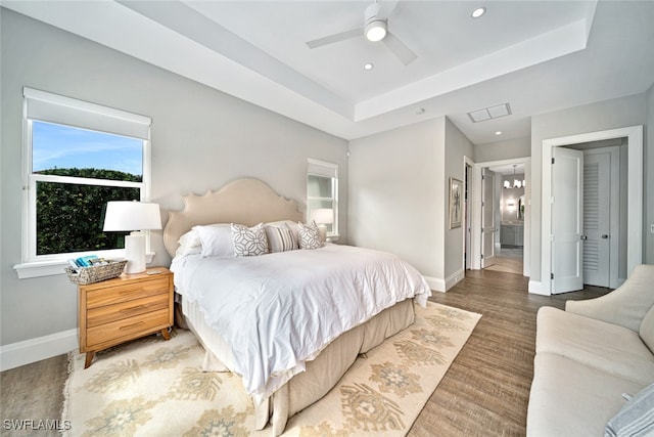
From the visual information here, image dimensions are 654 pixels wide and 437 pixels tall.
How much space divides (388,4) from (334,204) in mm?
3406

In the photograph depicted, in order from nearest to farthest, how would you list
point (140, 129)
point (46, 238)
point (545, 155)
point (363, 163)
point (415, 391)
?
1. point (415, 391)
2. point (46, 238)
3. point (140, 129)
4. point (545, 155)
5. point (363, 163)

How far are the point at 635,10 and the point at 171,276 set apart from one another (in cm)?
444

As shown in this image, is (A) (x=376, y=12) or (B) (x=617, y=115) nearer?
(A) (x=376, y=12)

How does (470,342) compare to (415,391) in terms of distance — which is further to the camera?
(470,342)

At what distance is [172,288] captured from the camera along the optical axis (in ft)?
7.84

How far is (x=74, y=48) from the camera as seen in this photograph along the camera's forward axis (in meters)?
2.24

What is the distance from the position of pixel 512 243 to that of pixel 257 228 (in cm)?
980

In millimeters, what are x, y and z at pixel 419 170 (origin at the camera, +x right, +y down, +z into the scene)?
(1578, -819, 4199)

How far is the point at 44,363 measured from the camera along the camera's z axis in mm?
2027

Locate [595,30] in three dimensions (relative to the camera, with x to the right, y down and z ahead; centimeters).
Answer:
(230, -161, 211)

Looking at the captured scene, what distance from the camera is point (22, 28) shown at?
6.63 feet

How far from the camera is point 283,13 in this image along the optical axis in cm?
232

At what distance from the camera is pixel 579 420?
0.96 metres

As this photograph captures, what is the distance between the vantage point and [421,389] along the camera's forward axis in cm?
176

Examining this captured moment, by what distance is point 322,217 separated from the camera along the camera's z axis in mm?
4148

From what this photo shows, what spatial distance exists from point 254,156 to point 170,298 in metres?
2.16

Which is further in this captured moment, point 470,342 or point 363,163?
point 363,163

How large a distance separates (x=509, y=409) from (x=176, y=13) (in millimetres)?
3956

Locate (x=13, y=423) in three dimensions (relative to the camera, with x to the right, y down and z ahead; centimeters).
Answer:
(-185, 121, 145)

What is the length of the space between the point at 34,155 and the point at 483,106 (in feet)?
16.8

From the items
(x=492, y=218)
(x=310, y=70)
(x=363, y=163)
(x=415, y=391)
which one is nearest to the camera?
(x=415, y=391)

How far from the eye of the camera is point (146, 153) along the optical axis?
8.83 ft
